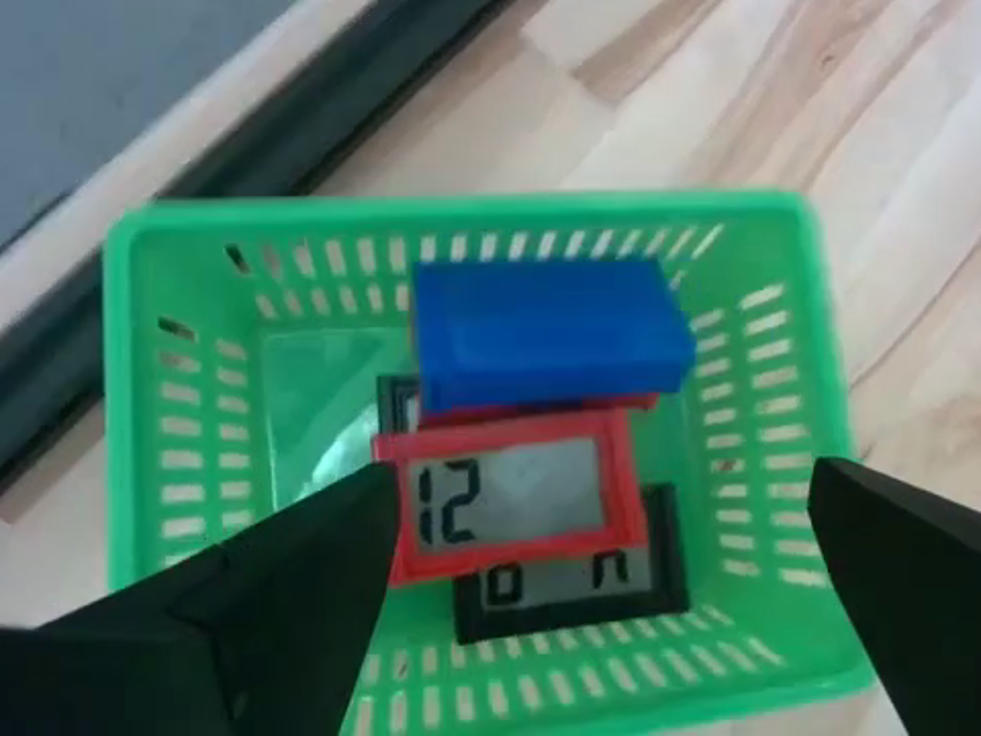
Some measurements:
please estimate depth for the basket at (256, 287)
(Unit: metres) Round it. Around 0.16 metres
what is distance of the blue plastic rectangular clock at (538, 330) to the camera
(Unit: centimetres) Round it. Around 15 centimetres
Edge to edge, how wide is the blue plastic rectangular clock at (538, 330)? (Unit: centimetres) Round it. Around 3 centimetres
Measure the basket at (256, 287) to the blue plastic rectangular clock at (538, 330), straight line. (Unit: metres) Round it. Around 0.07 metres
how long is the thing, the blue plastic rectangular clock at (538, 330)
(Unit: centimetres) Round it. Around 6 centimetres
